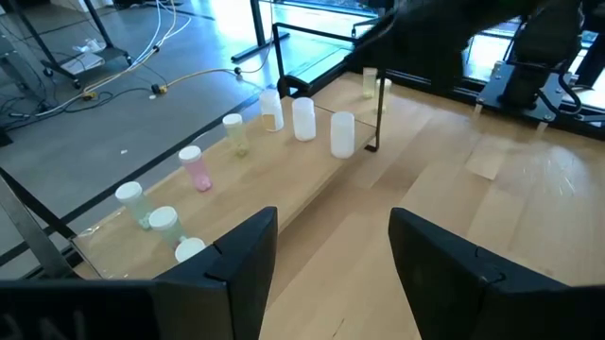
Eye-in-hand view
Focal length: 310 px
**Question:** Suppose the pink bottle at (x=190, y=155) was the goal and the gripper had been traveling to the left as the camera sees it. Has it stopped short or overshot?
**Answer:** stopped short

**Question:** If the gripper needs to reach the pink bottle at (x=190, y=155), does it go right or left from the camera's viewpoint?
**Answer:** left

